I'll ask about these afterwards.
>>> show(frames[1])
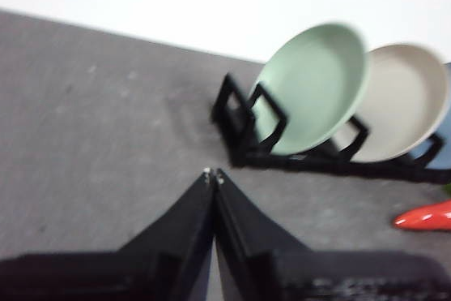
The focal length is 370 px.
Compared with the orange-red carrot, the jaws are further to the left in the image.
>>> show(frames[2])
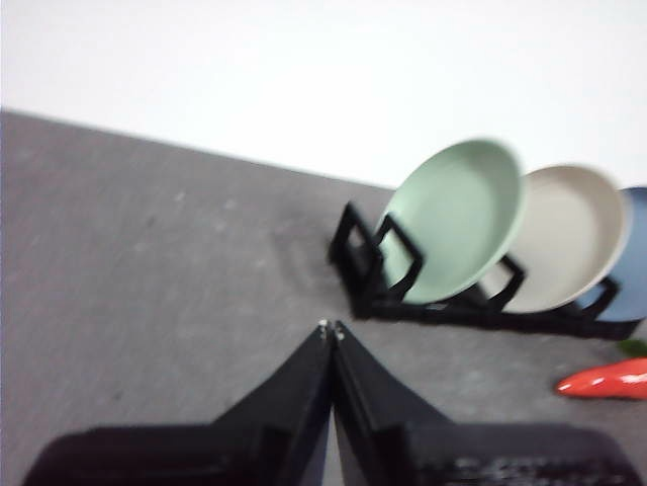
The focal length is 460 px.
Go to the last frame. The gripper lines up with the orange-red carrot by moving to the right.
